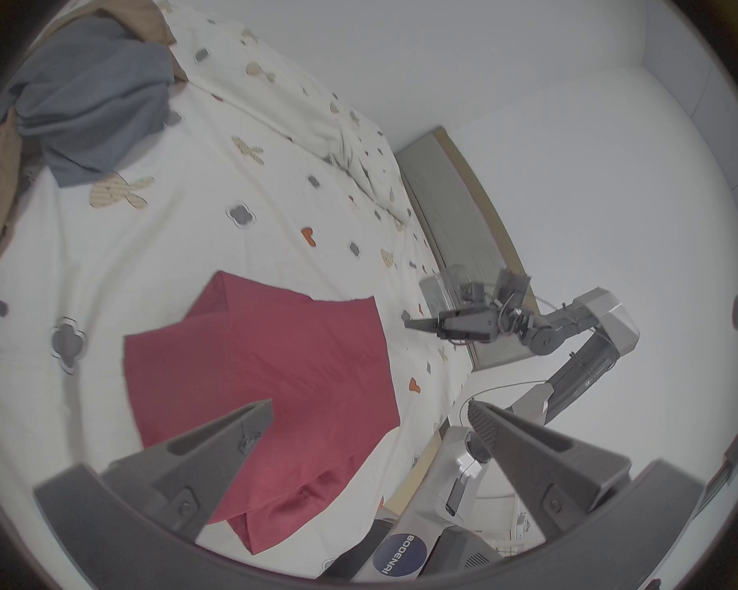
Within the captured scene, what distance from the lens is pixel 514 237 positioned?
40.74 inches

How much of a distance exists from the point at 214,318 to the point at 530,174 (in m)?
1.55

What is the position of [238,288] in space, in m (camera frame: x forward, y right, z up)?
(0.203, -0.139, 0.008)

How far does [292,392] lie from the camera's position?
0.552ft

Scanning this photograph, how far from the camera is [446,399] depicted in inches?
24.14

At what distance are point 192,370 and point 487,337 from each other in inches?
14.20

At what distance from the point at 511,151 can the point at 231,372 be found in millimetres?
1635

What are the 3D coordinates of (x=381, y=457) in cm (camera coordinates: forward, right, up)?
(31.3, 2.3, -28.6)

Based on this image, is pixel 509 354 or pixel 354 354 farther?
pixel 509 354

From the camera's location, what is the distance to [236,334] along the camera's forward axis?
0.15 meters

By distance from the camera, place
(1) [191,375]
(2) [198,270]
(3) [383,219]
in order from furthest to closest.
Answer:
(3) [383,219], (2) [198,270], (1) [191,375]

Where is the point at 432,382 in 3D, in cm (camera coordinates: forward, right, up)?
(57.2, 18.6, -25.3)

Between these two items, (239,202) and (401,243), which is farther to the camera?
(401,243)

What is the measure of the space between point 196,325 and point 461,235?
46.86 inches

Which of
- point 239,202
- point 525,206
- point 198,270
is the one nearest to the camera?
point 198,270

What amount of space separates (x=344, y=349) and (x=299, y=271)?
15.2cm

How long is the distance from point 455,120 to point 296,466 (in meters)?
1.73

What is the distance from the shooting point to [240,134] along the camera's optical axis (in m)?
0.32

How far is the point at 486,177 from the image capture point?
110.8cm

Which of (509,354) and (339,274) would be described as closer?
(339,274)

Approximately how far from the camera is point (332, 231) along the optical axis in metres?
0.45

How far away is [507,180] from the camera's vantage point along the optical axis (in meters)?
1.04

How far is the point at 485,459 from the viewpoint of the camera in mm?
376
